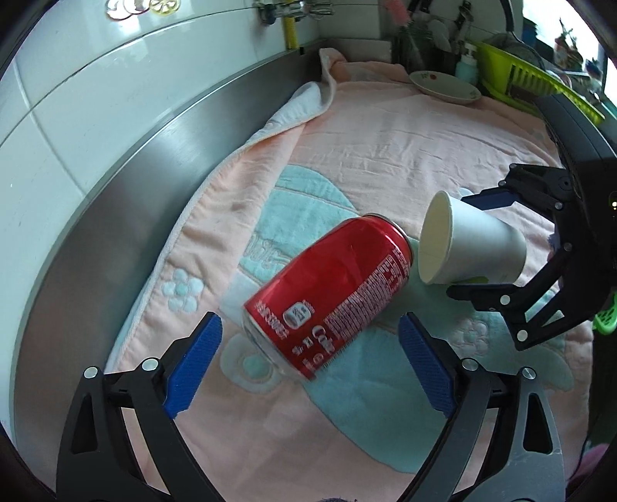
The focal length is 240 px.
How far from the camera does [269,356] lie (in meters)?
0.113

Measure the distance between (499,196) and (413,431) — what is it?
0.200 meters

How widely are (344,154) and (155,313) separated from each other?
28.1cm

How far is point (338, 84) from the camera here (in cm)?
43.2

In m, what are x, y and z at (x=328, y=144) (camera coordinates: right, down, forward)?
(0.025, -0.146, 0.308)

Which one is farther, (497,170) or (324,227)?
(497,170)

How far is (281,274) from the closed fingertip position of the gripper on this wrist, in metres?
0.027

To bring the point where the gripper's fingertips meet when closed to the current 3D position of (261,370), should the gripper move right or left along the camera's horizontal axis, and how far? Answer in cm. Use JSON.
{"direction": "left", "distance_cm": 3.7}

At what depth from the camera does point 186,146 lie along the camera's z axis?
0.209 meters

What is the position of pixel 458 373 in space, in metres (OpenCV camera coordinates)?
(0.051, 0.043, 0.063)

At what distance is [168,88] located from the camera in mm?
179

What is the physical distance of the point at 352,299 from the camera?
12.4 centimetres

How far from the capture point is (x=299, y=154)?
0.301 metres

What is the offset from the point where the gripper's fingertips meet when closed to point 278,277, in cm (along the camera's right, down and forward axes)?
(-1.8, -1.8, 0.8)

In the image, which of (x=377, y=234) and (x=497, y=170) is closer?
(x=377, y=234)

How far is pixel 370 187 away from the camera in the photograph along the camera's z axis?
0.827ft

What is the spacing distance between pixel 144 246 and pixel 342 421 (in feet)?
0.744

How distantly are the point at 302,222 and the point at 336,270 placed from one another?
11.2 centimetres

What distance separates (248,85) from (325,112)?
15.1 centimetres

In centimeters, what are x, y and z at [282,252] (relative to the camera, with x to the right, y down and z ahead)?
(-2.6, 0.3, 21.8)

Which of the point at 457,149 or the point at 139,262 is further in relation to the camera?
the point at 457,149

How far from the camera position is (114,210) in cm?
15.2

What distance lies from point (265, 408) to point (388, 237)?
0.146 meters

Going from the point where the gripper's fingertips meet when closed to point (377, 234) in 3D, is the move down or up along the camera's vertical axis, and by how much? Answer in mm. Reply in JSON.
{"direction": "up", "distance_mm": 44}

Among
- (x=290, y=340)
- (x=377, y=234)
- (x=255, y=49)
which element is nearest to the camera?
(x=290, y=340)

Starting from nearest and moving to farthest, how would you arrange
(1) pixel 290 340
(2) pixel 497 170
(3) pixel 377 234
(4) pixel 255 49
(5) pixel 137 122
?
(1) pixel 290 340 < (3) pixel 377 234 < (5) pixel 137 122 < (2) pixel 497 170 < (4) pixel 255 49

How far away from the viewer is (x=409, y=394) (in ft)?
0.447
